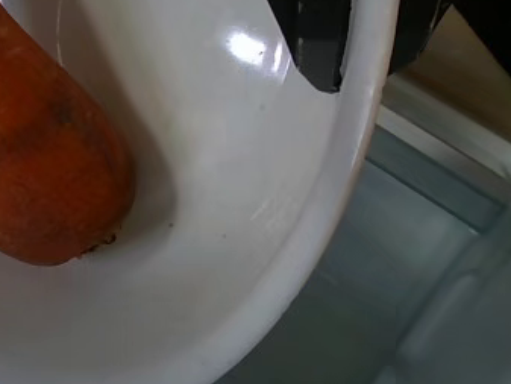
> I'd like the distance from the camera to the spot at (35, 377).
116 millimeters
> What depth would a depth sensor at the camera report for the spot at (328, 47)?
78 millimeters
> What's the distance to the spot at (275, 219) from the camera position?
115 millimeters
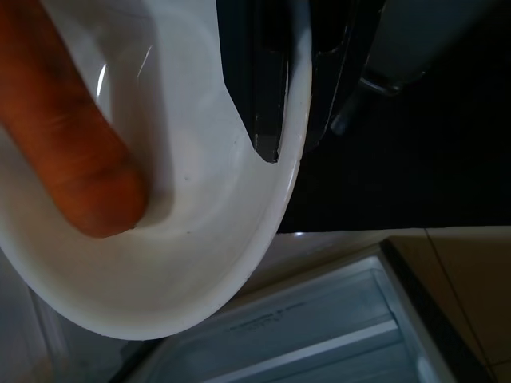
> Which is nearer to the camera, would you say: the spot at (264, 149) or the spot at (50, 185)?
the spot at (264, 149)
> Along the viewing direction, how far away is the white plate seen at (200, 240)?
126 millimeters
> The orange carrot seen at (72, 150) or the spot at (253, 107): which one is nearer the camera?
the spot at (253, 107)
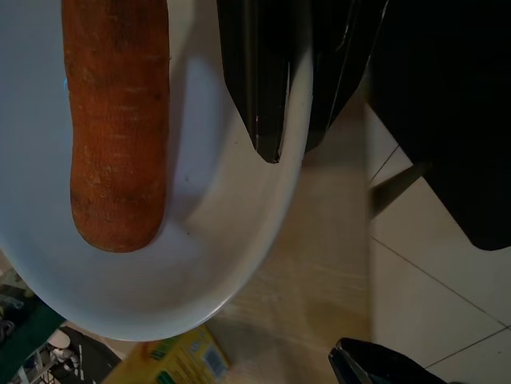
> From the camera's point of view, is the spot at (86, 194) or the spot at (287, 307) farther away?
the spot at (287, 307)
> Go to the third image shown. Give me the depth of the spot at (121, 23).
87 millimeters
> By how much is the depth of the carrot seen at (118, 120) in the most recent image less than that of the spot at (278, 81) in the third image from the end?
22 millimeters
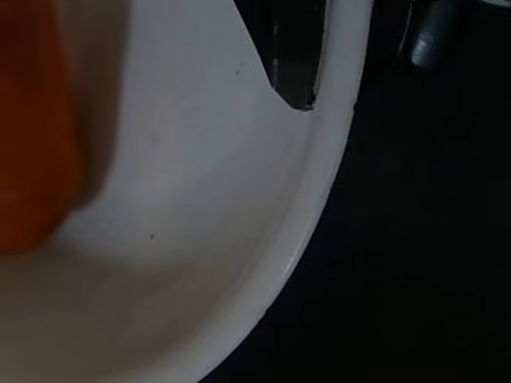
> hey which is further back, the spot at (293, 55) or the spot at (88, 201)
the spot at (88, 201)
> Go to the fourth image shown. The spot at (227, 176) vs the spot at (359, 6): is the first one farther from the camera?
yes
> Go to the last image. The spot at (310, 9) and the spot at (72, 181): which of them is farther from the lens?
the spot at (72, 181)
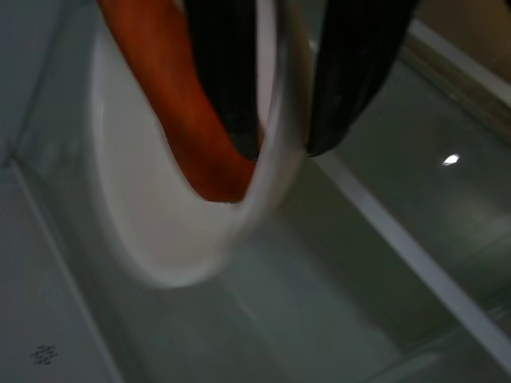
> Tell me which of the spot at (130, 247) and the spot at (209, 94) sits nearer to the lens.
the spot at (209, 94)
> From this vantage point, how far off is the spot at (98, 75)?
221 millimeters
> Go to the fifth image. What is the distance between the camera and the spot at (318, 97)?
72 millimeters
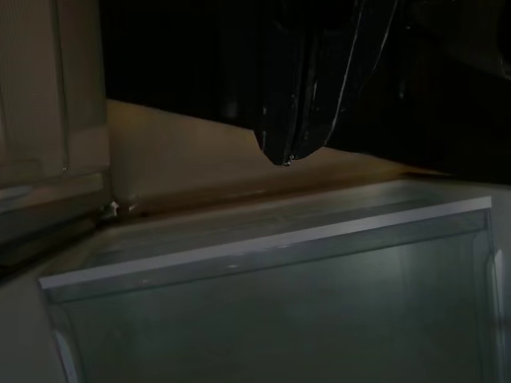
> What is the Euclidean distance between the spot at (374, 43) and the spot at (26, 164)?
357 millimeters
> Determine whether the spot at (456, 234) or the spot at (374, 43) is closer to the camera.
the spot at (374, 43)
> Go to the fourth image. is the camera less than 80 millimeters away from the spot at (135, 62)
no
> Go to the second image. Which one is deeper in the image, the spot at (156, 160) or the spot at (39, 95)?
the spot at (156, 160)
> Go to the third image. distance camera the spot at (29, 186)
130 millimeters
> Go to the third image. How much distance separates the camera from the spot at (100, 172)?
106 millimeters
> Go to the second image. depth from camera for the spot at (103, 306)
110 millimeters
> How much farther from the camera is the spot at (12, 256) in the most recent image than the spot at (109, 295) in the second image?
235 millimeters
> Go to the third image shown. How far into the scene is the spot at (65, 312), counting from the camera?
101 millimeters
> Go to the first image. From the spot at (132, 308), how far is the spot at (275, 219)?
37 millimeters
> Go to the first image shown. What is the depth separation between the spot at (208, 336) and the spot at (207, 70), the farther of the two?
37 millimeters
